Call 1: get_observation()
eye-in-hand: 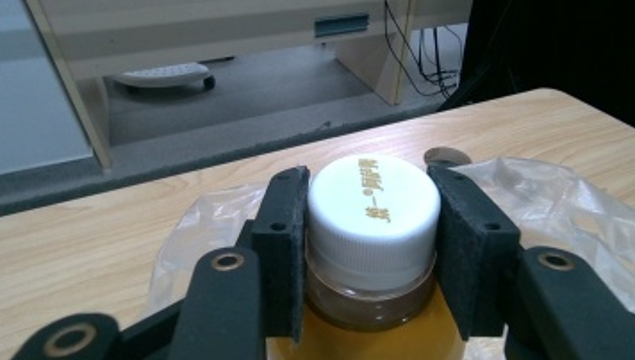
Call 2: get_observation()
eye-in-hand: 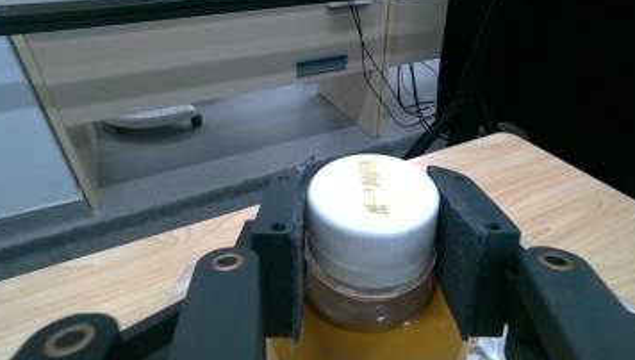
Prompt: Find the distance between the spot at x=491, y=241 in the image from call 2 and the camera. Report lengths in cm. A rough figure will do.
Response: The camera sees the spot at x=491, y=241 in the image from call 2 at a depth of 7 centimetres.

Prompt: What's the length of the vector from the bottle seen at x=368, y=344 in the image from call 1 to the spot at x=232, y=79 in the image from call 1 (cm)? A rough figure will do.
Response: The direct distance between the bottle seen at x=368, y=344 in the image from call 1 and the spot at x=232, y=79 in the image from call 1 works out to 192 centimetres.

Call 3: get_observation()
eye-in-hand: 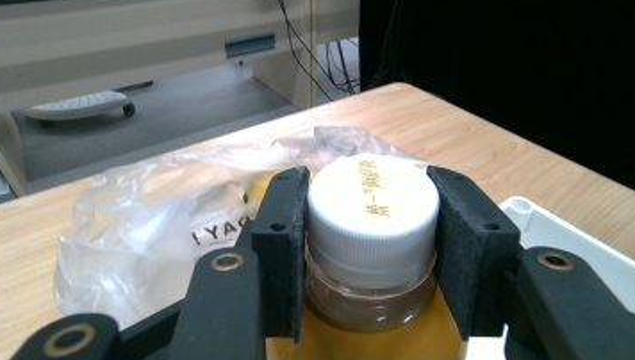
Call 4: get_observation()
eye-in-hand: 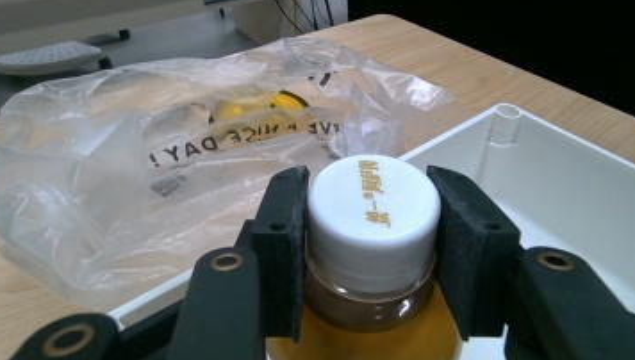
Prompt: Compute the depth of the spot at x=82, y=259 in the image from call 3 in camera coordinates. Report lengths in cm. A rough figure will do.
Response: The picture puts the spot at x=82, y=259 in the image from call 3 at a depth of 24 centimetres.

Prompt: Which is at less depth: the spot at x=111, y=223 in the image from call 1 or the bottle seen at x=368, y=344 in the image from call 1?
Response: Of the spot at x=111, y=223 in the image from call 1 and the bottle seen at x=368, y=344 in the image from call 1, nearest the camera position is the bottle seen at x=368, y=344 in the image from call 1.

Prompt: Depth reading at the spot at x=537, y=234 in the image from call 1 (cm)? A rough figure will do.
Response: The camera sees the spot at x=537, y=234 in the image from call 1 at a depth of 25 centimetres.

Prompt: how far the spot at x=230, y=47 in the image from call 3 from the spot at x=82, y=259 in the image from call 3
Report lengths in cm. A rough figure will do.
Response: Measured in 3D, the distance from the spot at x=230, y=47 in the image from call 3 to the spot at x=82, y=259 in the image from call 3 is 137 centimetres.

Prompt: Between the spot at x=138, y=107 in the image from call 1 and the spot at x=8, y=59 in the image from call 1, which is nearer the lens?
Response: In the depth comparison of the spot at x=8, y=59 in the image from call 1 and the spot at x=138, y=107 in the image from call 1, the closer one is the spot at x=8, y=59 in the image from call 1.

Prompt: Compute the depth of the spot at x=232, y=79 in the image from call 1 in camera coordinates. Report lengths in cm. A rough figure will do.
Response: From where the picture was taken, the spot at x=232, y=79 in the image from call 1 is about 187 centimetres away.

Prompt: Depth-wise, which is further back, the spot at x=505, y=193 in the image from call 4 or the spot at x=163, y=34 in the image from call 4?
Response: Checking the spot at x=505, y=193 in the image from call 4 against the spot at x=163, y=34 in the image from call 4, the farther from the camera turns out to be the spot at x=163, y=34 in the image from call 4.

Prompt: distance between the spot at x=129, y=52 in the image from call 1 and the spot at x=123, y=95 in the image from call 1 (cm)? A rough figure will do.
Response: The distance of the spot at x=129, y=52 in the image from call 1 from the spot at x=123, y=95 in the image from call 1 is about 64 centimetres.

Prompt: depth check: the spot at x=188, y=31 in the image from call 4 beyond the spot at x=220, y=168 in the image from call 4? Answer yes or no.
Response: yes

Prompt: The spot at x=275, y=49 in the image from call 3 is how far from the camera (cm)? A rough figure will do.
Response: Relative to the camera, the spot at x=275, y=49 in the image from call 3 sits at a depth of 158 centimetres.

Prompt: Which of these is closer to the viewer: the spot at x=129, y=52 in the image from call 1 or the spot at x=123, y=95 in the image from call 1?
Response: For the spot at x=129, y=52 in the image from call 1 versus the spot at x=123, y=95 in the image from call 1, closer to the camera is the spot at x=129, y=52 in the image from call 1.

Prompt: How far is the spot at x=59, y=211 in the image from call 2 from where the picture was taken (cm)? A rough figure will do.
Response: The distance between the camera and the spot at x=59, y=211 in the image from call 2 comes out to 134 centimetres.

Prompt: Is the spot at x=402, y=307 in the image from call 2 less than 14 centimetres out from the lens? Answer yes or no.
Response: yes

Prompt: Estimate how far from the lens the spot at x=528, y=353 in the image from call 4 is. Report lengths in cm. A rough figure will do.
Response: The distance between the camera and the spot at x=528, y=353 in the image from call 4 comes out to 6 centimetres.

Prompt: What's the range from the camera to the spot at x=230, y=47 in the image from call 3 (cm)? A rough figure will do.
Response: In camera coordinates, the spot at x=230, y=47 in the image from call 3 has a depth of 148 centimetres.

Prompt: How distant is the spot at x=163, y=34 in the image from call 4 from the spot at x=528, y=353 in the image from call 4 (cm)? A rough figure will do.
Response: A string stretched from the spot at x=528, y=353 in the image from call 4 to the spot at x=163, y=34 in the image from call 4 would measure 226 centimetres.

